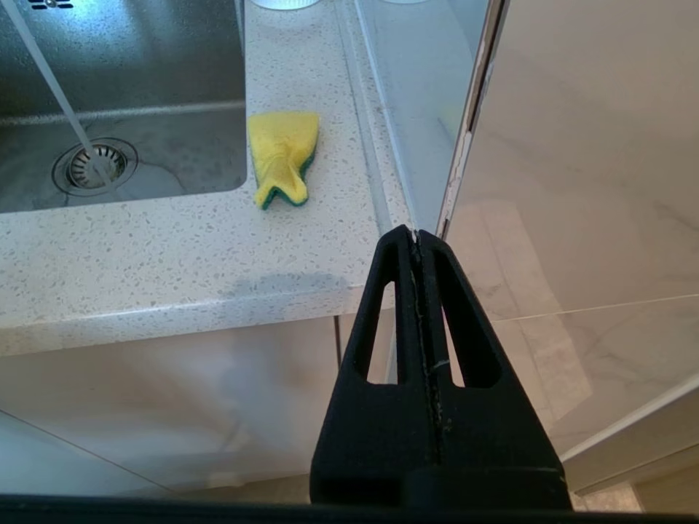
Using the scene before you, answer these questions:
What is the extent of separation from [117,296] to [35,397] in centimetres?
18.5

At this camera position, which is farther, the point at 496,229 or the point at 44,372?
the point at 44,372

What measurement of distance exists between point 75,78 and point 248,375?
536mm

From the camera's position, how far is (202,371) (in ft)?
1.380

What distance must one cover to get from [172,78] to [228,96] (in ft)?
0.275

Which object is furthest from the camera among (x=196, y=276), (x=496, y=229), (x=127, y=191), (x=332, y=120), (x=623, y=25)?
(x=127, y=191)

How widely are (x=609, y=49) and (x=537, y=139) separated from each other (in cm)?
4.5

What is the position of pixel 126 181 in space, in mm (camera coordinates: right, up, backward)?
(-320, 114, -674)

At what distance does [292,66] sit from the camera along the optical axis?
47.3cm

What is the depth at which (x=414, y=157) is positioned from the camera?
0.954ft

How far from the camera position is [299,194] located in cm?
35.5

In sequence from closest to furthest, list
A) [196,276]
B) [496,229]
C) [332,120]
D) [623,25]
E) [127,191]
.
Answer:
[623,25], [496,229], [196,276], [332,120], [127,191]

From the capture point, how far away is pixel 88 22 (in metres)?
0.621

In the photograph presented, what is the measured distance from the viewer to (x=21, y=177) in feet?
2.217

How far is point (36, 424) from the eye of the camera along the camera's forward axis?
0.474 meters

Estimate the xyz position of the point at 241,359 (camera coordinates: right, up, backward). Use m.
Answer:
(-0.096, -0.086, -0.411)

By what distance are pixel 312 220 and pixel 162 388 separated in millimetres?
224

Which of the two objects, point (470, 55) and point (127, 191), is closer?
point (470, 55)

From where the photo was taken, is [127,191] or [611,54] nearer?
[611,54]

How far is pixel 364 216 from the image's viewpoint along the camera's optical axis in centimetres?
36.5

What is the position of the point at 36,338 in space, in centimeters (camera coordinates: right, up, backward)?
(-21.5, -5.2, -32.4)

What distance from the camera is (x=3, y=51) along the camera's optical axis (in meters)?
0.634

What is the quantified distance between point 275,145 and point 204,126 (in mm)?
406
